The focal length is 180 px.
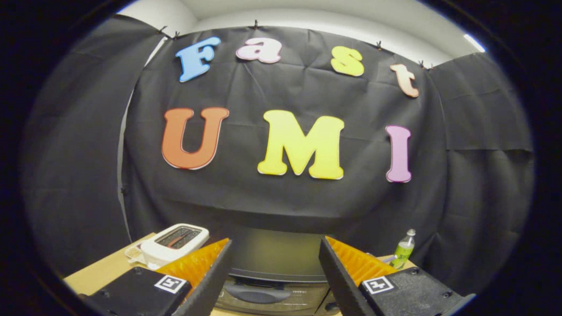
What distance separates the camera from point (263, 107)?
718 mm

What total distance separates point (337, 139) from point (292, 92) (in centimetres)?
30.4

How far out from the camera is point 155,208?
62.4 cm

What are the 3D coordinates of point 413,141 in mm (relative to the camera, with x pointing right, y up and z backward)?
(662, 122, -706)

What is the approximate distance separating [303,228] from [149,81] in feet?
3.758

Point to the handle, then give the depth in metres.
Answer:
(258,294), 0.193 metres

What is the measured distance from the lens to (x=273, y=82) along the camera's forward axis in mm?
732

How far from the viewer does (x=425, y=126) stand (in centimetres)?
71.4

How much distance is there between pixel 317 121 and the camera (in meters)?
0.720

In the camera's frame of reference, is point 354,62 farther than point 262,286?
Yes

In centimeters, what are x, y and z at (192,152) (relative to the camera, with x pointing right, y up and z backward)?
(-36.5, 3.5, -67.0)

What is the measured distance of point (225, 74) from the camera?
72.6cm

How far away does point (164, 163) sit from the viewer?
65.4 centimetres

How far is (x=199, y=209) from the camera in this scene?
62.3 centimetres

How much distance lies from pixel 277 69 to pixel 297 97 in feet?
0.650

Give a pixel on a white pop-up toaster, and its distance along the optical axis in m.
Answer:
(173, 244), 0.321 m

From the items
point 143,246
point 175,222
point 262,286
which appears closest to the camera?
point 262,286

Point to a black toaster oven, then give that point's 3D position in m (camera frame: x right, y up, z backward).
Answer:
(275, 271), at (-0.010, -0.223, -0.245)

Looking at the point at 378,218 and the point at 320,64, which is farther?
the point at 320,64

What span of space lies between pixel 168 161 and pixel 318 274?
72.9cm
